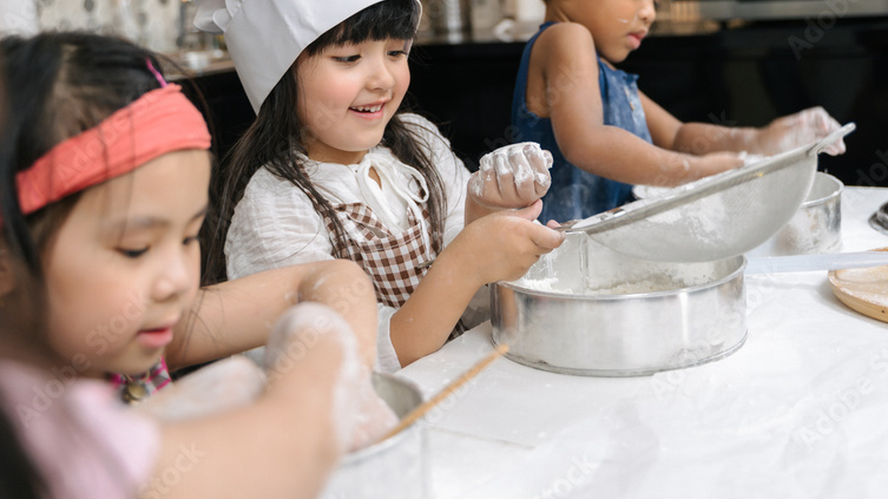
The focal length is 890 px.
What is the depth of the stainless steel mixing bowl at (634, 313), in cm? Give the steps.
Edge pixels: (490, 303), (745, 303)
Physical size ≈ 22.3 cm
Size in the image = 745 - 490 = 255 px
Depth = focal length * physical size / size in the image = 890 * 22.3 / 255 = 77.8 cm
